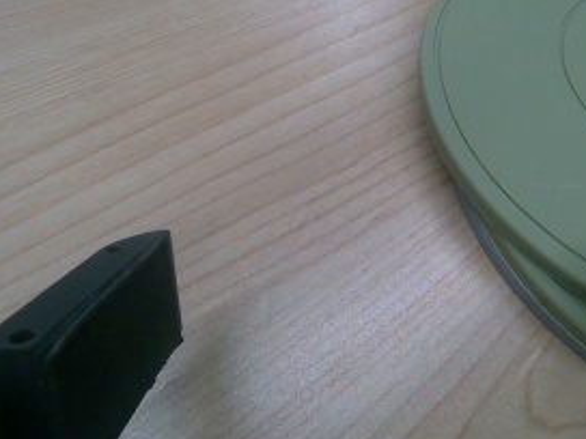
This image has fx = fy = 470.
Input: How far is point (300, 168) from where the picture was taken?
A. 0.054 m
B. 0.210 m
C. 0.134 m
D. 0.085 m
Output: C
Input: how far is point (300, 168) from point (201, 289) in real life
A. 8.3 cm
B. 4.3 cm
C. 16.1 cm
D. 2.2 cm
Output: B
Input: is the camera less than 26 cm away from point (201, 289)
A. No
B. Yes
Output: B
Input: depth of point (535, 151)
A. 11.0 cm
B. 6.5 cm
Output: A
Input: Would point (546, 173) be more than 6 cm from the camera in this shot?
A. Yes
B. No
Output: A
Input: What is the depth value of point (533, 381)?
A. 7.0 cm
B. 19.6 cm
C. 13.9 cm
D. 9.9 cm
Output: D
